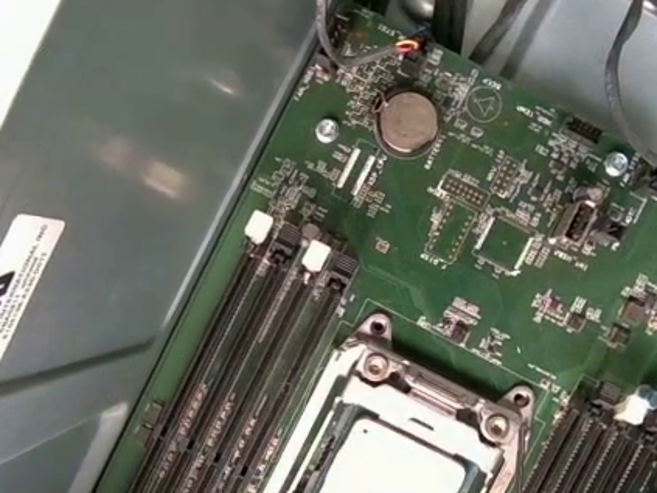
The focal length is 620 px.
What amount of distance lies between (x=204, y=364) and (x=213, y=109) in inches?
3.56

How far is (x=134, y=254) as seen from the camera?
0.512 feet

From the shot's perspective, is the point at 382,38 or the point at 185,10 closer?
the point at 185,10

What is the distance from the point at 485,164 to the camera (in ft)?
0.700

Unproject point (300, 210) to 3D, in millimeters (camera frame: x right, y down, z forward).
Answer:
(-9, -12, 216)

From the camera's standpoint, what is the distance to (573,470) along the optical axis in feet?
0.656

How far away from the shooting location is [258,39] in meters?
0.170

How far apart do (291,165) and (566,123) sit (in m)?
0.096

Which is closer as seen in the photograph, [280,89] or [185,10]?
[185,10]

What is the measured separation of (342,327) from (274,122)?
0.075 metres

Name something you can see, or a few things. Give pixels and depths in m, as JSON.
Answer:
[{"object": "cpu", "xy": [367, 473], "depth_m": 0.201}]

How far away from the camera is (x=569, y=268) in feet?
0.687

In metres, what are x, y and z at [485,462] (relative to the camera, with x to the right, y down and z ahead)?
(0.053, 0.073, 0.199)

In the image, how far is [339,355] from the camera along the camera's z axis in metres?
0.208

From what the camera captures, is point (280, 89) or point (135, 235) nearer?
point (135, 235)

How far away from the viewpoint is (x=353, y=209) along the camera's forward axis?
0.215 meters

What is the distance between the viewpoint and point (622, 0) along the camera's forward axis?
0.228m

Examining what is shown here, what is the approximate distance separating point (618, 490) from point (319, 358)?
0.376 ft
